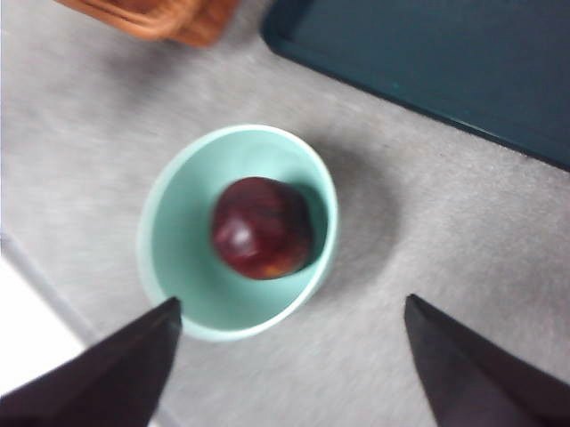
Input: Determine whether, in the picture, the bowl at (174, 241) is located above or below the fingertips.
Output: Above
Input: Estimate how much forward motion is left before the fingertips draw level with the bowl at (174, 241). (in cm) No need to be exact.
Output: 12 centimetres
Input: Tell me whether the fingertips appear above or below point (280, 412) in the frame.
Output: Above
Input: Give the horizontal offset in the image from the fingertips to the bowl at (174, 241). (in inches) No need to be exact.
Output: Left 3 inches
